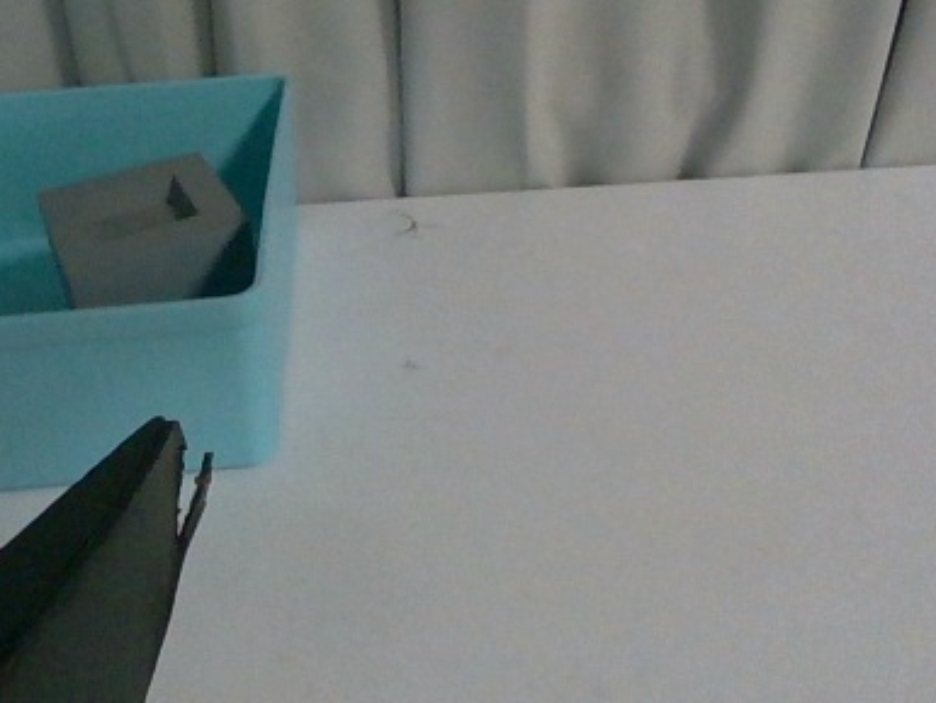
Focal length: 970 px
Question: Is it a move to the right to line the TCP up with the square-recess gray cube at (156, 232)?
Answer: No

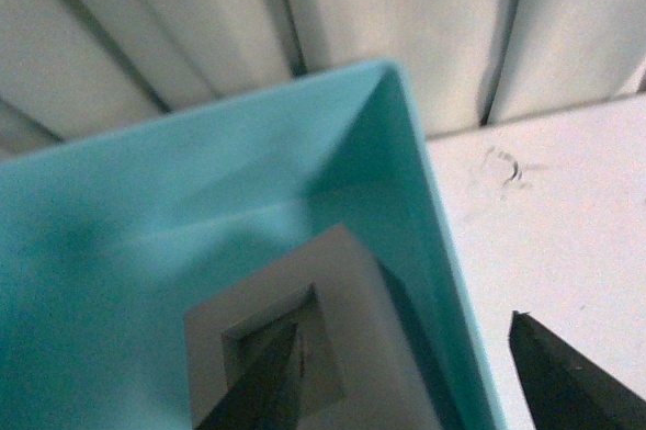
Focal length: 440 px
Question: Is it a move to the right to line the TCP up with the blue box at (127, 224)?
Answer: No

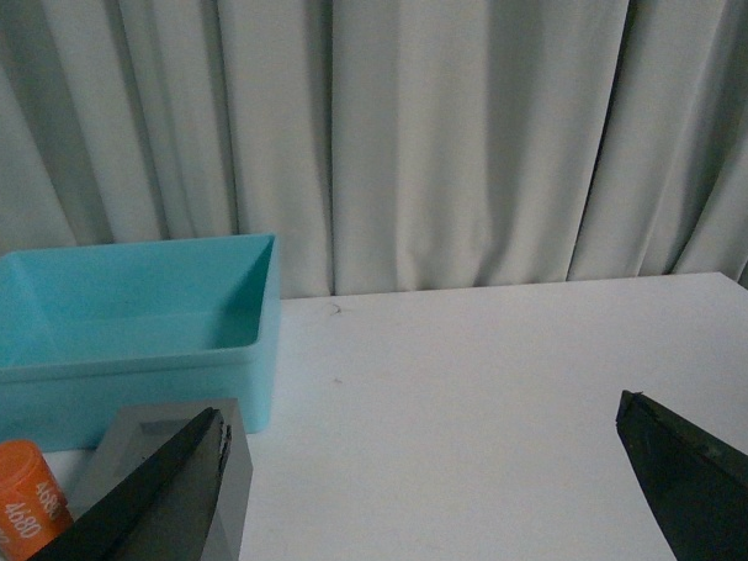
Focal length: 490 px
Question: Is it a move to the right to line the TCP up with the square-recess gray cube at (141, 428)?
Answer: No

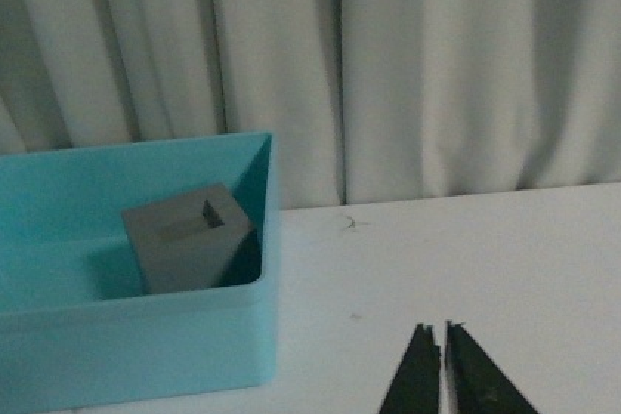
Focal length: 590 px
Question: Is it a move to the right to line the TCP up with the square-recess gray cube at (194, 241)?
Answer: No

